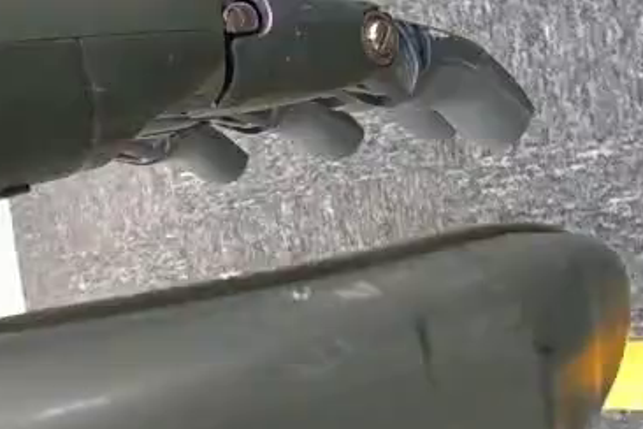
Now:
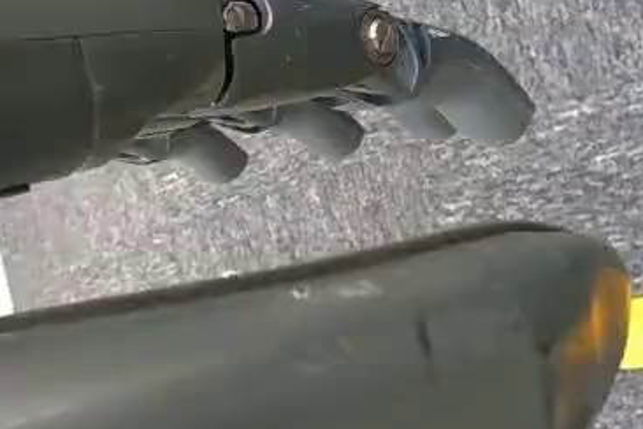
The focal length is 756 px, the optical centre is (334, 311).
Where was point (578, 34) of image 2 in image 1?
[603, 76]
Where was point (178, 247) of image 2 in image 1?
[190, 243]
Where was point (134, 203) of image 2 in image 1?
[149, 196]
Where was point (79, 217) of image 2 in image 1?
[94, 204]
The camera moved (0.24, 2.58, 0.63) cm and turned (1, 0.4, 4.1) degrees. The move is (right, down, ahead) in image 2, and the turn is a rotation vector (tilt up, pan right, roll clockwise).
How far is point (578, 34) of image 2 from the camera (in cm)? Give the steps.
In image 1: (603, 76)
Lens distortion: small
Without the rotation = (603, 76) rotated by (-1, -0.4, -4.1) degrees = (579, 73)
Shift in y = 73 - 34 = 39 px
Pixels from centre = 73 - 311 = -238 px
Depth = (focal length · move down - pixels from centre · move ahead) / shift = (756 · 2.58 - (-238) · 0.63) / 39 = (1950.48 - (-149.94)) / 39 = 2100.42 / 39 = 53.9 cm
